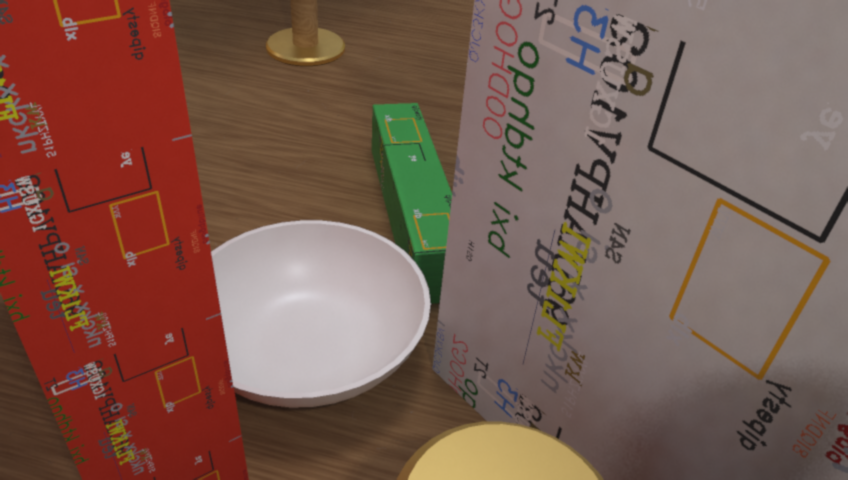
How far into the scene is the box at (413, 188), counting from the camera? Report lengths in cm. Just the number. 45.9
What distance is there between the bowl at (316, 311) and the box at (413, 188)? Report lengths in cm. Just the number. 10.3
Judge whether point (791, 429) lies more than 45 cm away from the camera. No.
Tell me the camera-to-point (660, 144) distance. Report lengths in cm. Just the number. 22.4
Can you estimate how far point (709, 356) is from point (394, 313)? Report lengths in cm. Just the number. 20.3
